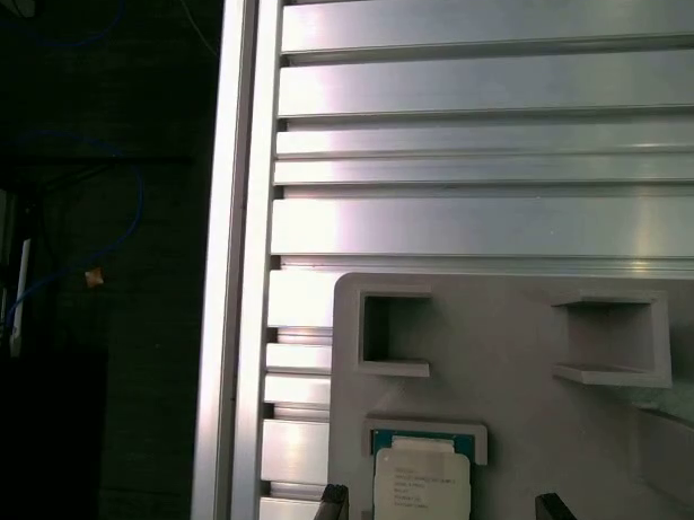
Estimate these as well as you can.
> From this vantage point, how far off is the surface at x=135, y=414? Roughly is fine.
1.03 m
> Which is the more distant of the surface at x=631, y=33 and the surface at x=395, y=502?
the surface at x=631, y=33
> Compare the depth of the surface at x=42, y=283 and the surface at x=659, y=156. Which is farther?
the surface at x=42, y=283
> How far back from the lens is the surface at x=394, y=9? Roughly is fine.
0.25 m
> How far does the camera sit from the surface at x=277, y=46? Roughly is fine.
0.25 m
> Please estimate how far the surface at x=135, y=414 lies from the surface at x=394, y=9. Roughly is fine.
1.07 m
